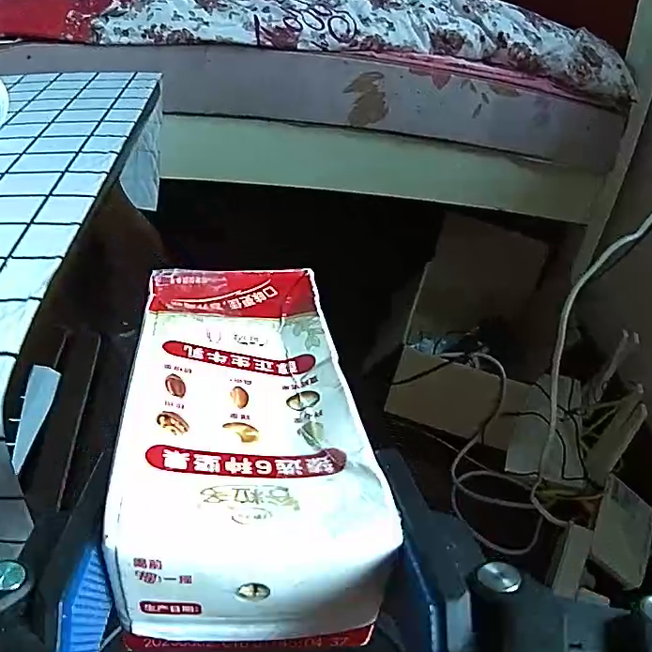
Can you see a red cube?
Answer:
No
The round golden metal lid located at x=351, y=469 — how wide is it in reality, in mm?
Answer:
Not in frame
